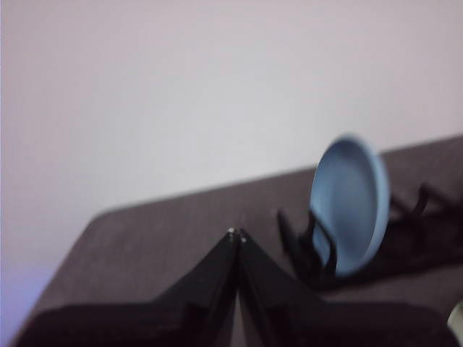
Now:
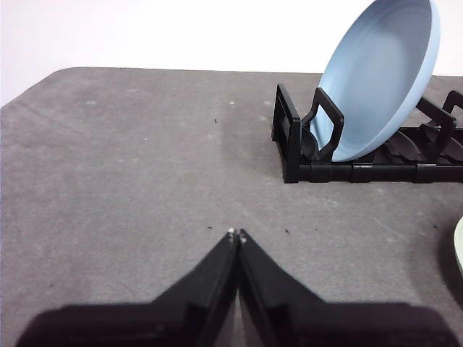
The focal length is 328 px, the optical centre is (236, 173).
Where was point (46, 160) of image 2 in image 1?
hidden
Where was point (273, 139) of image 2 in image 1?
[285, 253]
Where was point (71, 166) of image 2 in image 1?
hidden
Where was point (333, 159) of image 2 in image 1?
[338, 272]
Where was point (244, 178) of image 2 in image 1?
hidden
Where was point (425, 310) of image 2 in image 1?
on the gripper
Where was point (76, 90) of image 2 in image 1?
[113, 237]
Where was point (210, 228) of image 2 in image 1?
out of view
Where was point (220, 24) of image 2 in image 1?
[219, 150]
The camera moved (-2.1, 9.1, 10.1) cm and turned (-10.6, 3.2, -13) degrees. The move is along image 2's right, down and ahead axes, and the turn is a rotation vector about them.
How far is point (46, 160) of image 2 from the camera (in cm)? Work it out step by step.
Same point in image 1: hidden, so can't triangulate
Depth ≈ 39.4 cm
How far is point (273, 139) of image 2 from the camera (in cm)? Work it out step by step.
Same point in image 1: (285, 253)
Lens distortion: small
Corrected for the turn = (285, 253) rotated by (10.6, -3.2, 13) degrees = (254, 198)
Parallax in y = 198 - 139 = 59 px
Pixels from centre = 198 - 173 = 25 px
Depth = (focal length × move down - pixels from centre × move ahead) / parallax = (328 × 9.1 - 25 × 10.1) / 59 = (2984.8 - 252.5) / 59 = 2732.3 / 59 = 46.3 cm
